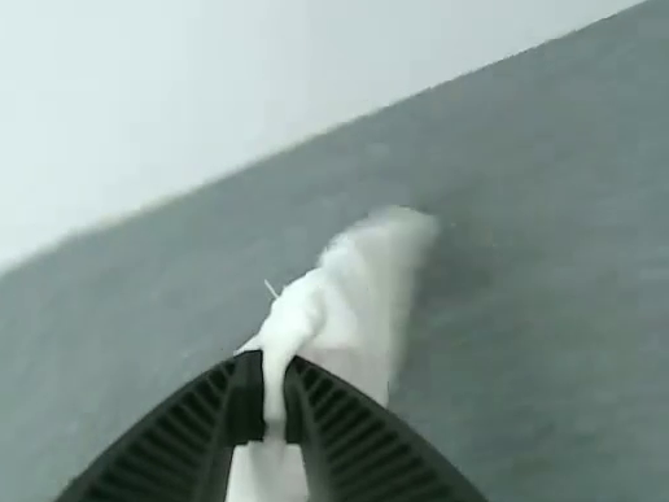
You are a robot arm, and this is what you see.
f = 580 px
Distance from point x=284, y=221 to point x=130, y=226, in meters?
0.114 m.
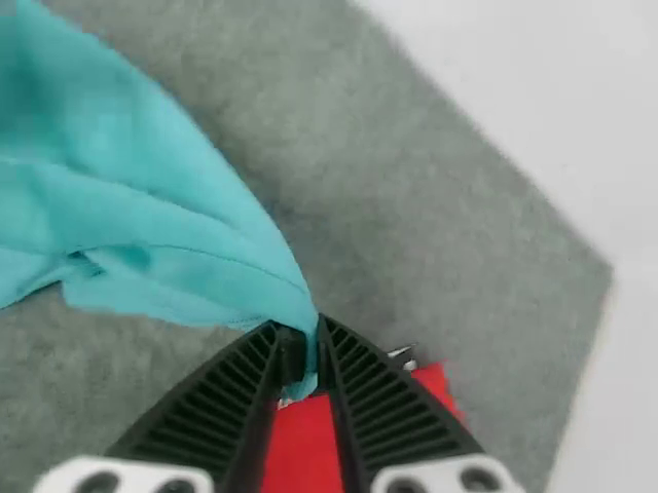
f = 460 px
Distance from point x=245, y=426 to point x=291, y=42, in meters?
0.350 m.
